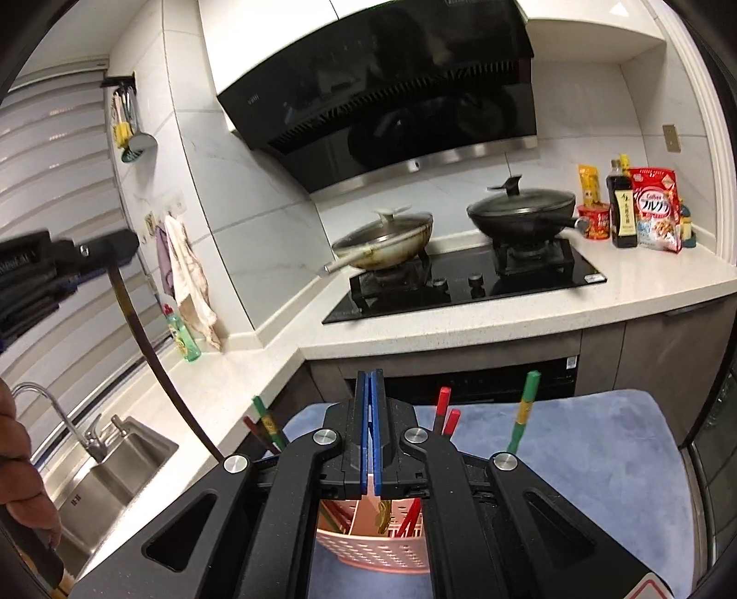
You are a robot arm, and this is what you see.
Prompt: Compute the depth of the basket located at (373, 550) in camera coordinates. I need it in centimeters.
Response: From the viewpoint of this photo, the basket located at (373, 550) is 19.1 centimeters away.

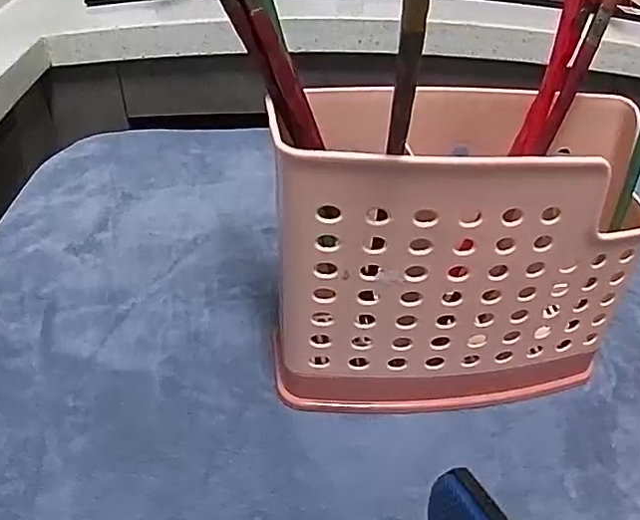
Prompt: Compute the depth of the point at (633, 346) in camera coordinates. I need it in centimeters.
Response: From the viewpoint of this photo, the point at (633, 346) is 34.9 centimeters away.

